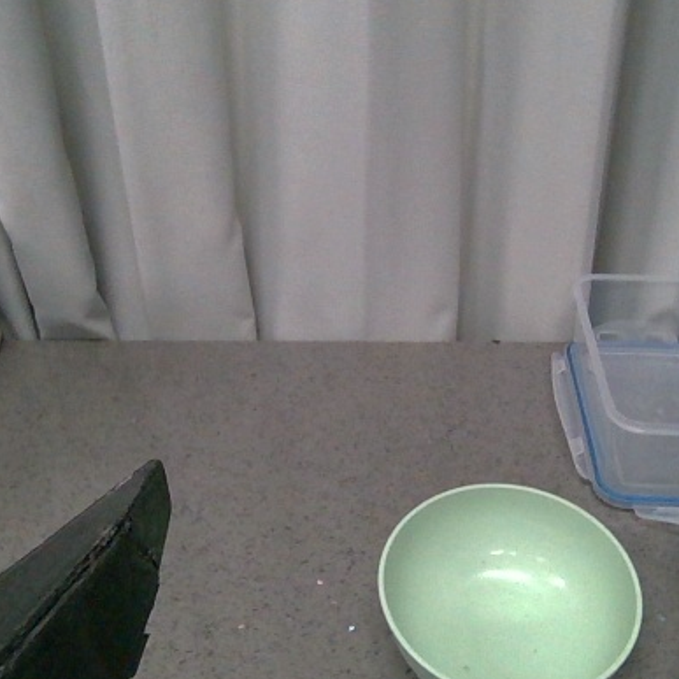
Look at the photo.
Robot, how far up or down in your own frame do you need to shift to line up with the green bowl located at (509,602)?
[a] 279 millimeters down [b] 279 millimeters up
a
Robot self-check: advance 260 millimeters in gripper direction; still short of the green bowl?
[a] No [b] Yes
a
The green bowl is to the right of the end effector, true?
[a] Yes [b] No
a
